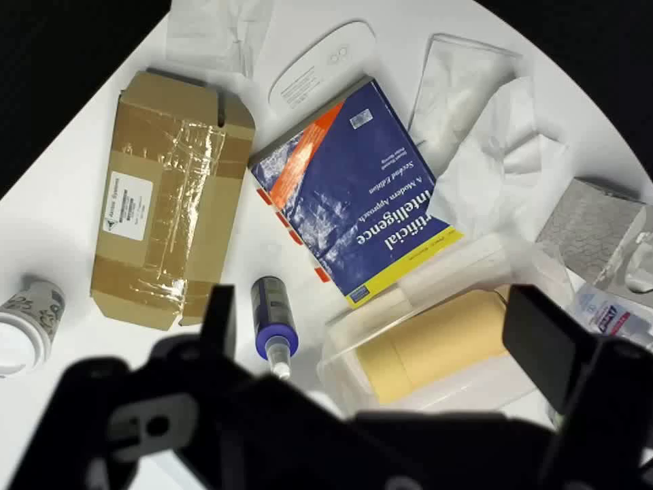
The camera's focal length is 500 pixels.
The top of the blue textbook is 4.2 centimetres above the table.
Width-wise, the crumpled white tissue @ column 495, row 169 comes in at 17.7 centimetres.
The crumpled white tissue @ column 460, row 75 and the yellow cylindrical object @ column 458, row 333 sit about 33.3 centimetres from each other.
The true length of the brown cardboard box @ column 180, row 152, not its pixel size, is 30.6 centimetres.
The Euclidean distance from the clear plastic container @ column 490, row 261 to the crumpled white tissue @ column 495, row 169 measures 14.4 centimetres.
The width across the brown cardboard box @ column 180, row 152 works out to 15.2 centimetres.
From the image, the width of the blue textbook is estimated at 18.0 centimetres.
